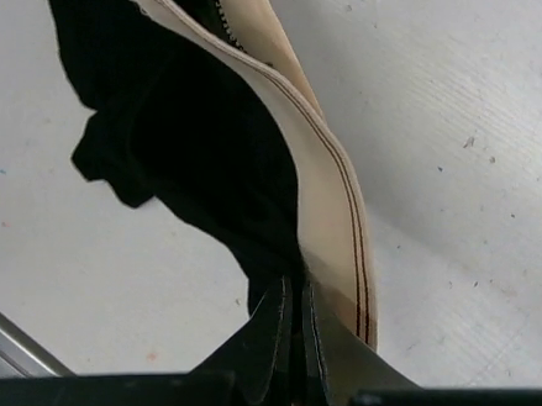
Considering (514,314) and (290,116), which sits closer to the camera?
(290,116)

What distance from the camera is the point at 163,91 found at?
275mm

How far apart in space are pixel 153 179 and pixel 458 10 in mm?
194

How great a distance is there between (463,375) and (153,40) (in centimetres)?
26.0

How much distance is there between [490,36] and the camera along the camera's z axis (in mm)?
242

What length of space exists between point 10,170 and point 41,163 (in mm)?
25

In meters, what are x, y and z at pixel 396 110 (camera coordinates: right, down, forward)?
(0.069, -0.050, 0.260)

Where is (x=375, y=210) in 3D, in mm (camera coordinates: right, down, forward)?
(59, 4, 271)

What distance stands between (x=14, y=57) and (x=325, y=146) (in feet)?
0.851

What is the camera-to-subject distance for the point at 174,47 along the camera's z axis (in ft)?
0.883

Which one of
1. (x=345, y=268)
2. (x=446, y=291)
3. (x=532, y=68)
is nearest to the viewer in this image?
(x=345, y=268)

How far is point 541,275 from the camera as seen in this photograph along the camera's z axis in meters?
0.253

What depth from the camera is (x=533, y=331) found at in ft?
0.848

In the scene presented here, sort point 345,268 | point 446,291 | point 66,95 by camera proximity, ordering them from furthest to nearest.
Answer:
point 66,95 > point 446,291 > point 345,268

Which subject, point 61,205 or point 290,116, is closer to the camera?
point 290,116

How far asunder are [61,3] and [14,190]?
0.125m

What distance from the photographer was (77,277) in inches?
12.89

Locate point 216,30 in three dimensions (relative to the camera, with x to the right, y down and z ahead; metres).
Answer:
(-0.017, -0.053, 0.150)

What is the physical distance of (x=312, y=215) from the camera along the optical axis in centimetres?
14.5

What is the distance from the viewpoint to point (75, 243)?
324 mm

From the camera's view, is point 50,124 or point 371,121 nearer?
point 371,121

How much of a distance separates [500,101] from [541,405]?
0.809 ft

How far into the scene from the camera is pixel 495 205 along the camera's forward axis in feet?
0.834
